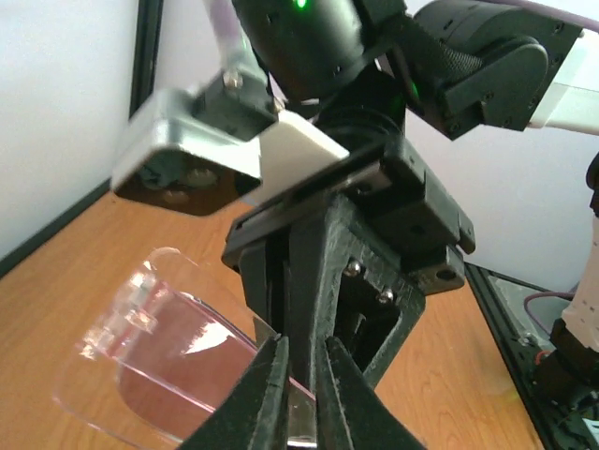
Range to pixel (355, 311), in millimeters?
155 mm.

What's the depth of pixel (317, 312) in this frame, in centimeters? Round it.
About 12 cm from the camera.

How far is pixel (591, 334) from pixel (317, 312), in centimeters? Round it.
approx 50 cm

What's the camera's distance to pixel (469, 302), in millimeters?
About 694 mm.

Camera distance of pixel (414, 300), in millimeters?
Depth: 151 mm.

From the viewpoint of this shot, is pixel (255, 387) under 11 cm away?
yes

